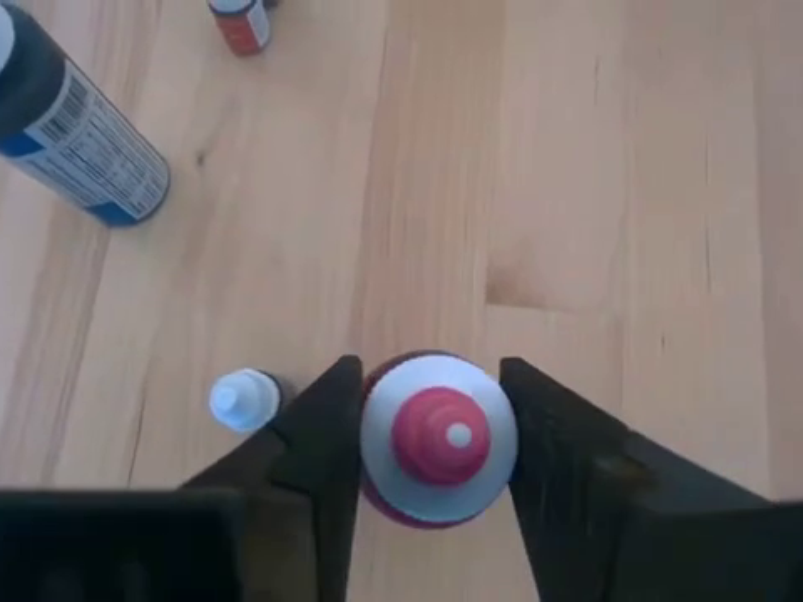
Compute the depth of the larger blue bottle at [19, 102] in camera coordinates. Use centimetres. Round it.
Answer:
13 cm
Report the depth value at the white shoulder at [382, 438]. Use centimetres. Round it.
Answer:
9 cm
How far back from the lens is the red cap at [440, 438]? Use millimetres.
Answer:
80 mm
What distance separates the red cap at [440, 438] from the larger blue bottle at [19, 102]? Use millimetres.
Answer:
125 mm
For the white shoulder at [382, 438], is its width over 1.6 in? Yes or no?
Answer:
no
